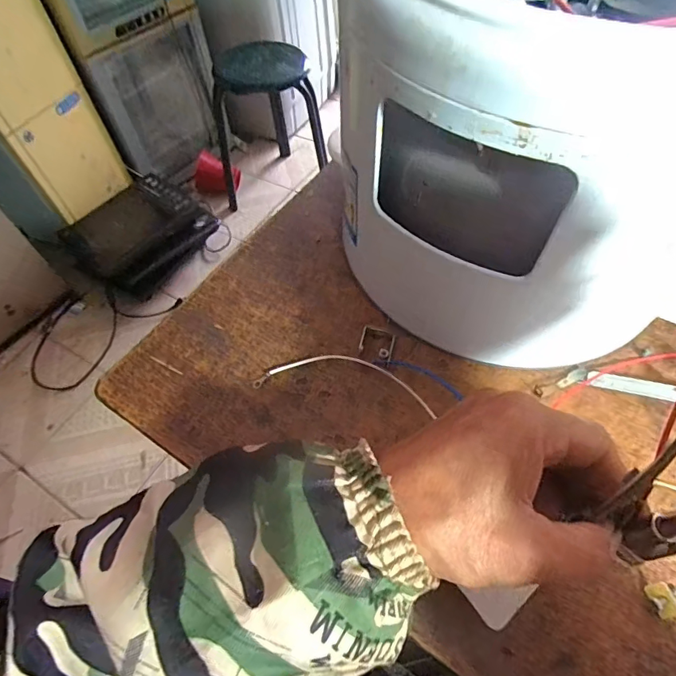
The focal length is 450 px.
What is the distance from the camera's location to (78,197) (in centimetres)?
112.5

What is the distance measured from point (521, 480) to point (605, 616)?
4.57 inches

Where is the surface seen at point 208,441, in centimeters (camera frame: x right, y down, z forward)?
(-8.3, 6.7, 29.2)

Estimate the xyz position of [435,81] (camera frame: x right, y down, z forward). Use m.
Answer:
(0.039, -0.103, 0.182)

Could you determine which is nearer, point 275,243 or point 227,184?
point 275,243

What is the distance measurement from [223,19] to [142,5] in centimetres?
24.5

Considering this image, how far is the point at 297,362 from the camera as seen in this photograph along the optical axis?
321mm

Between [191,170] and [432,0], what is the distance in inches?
53.11

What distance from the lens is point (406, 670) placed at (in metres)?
0.399

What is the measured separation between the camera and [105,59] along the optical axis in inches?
43.91

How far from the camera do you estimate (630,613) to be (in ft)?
0.784

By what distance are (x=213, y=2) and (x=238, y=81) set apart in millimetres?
385

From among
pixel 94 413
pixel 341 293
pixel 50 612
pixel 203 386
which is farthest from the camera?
pixel 94 413

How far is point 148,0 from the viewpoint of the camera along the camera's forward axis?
1158 mm

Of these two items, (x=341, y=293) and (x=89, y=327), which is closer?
(x=341, y=293)

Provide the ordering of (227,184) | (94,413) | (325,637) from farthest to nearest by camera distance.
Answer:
(227,184)
(94,413)
(325,637)

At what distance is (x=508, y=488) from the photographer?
7.47 inches

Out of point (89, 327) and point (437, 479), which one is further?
point (89, 327)

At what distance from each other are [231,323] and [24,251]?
88.8cm

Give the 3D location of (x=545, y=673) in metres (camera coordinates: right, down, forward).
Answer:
(0.104, 0.168, 0.227)

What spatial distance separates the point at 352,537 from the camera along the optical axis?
0.187 m

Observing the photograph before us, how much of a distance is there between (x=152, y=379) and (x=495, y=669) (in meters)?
0.264

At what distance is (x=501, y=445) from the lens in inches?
7.56
